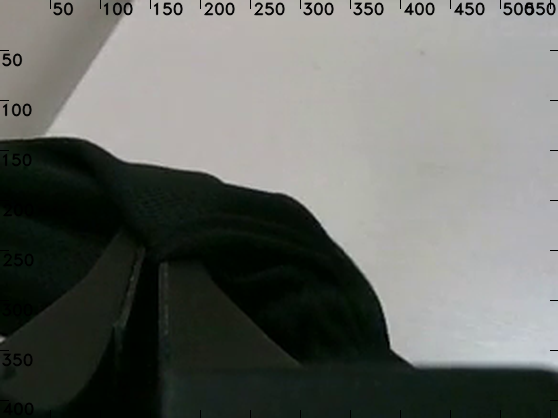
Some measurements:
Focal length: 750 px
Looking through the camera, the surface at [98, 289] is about 10.0 cm away.
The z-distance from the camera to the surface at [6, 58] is 104.1 cm.
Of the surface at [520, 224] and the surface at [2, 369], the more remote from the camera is the surface at [520, 224].
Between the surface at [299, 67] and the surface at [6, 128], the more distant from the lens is the surface at [6, 128].
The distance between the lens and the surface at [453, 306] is 68.6 cm.
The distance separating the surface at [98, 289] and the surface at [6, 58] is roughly 103.7 cm.
